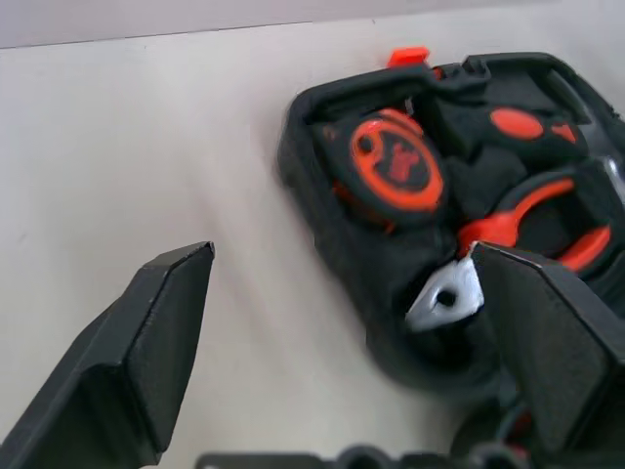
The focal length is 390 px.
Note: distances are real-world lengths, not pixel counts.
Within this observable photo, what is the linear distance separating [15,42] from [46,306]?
11.8cm

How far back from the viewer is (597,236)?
0.645 feet

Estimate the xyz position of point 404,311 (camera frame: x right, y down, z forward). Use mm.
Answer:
(36, 30, 151)

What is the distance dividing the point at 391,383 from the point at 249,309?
0.216ft

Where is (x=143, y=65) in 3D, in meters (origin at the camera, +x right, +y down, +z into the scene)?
(-0.080, -0.081, 0.181)

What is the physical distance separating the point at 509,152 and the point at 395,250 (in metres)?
0.099

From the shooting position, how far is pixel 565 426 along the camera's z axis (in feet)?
0.216

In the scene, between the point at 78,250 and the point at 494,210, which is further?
the point at 494,210

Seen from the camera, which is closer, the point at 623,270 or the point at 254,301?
the point at 254,301

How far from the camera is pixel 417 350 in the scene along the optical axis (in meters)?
0.145

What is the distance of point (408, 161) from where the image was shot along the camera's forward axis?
0.561ft

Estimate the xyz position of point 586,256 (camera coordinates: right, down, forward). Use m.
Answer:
(0.137, 0.010, 0.190)

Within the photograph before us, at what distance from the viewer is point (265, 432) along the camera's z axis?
13.3 centimetres

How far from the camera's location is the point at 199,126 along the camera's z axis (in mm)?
178

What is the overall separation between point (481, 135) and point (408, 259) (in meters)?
0.090

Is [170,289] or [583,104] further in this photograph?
[583,104]

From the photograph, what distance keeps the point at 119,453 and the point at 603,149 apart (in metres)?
0.304

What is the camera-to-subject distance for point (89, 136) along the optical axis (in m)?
0.158

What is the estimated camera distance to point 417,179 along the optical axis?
0.553ft

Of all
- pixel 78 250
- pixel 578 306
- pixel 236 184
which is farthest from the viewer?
pixel 236 184

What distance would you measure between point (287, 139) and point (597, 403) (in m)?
0.139

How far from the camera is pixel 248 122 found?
18.9 cm

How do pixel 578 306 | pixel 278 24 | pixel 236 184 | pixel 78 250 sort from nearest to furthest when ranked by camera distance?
pixel 578 306, pixel 78 250, pixel 236 184, pixel 278 24
